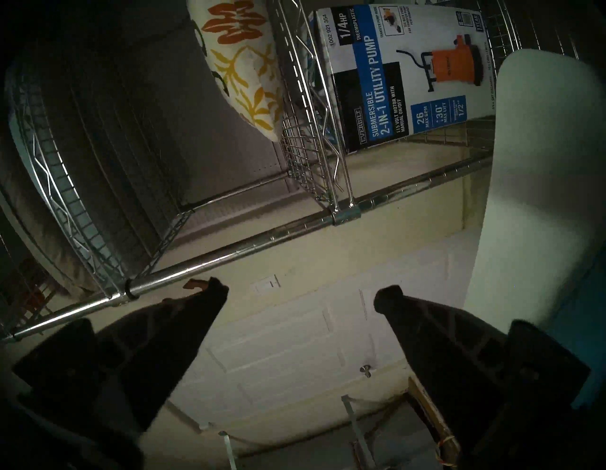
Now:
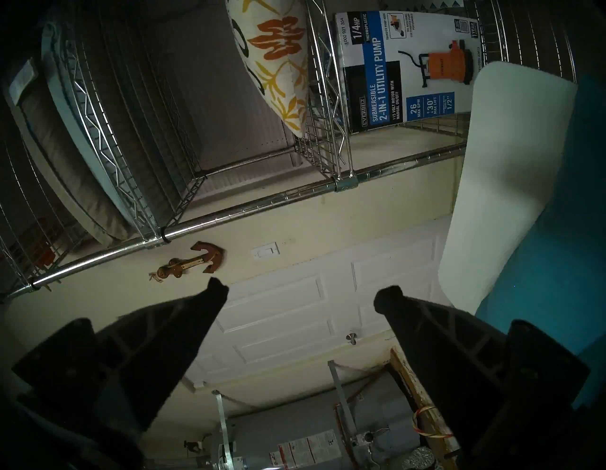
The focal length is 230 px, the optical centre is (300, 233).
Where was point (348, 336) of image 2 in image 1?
[361, 369]
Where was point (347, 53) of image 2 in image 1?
[335, 57]
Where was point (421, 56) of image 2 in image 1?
[423, 55]
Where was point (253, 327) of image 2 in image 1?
[257, 365]
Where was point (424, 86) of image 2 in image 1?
[430, 91]
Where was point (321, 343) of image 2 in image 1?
[333, 378]
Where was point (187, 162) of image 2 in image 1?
[170, 197]
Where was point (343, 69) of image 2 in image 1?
[331, 76]
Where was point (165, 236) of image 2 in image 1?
[130, 292]
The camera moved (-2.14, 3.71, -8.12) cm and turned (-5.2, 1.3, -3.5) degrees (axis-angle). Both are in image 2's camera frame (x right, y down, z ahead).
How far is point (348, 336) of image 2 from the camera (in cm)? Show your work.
In image 1: (361, 369)
Lens distortion: too large to triangulate
Depth by eye ≈ 151.2 cm
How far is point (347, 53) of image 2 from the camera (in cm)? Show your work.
In image 1: (335, 57)
Lens distortion: too large to triangulate
Depth by eye ≈ 34.2 cm
